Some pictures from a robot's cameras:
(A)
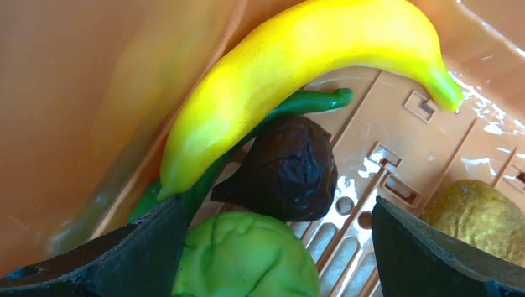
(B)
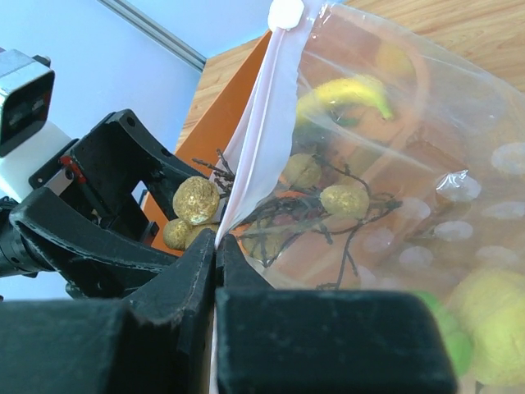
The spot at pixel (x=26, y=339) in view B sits 3.0 centimeters from the camera.
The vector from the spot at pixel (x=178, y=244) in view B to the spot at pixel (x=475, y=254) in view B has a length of 25.6 centimeters.
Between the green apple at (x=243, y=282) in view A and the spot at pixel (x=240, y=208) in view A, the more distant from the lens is the spot at pixel (x=240, y=208) in view A.
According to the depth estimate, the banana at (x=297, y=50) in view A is 17.2 centimeters from the camera.
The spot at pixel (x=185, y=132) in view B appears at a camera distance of 88.4 centimeters.
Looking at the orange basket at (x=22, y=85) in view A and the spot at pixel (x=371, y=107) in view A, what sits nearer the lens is the orange basket at (x=22, y=85) in view A.
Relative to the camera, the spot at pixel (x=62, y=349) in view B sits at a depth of 2.9 centimeters.
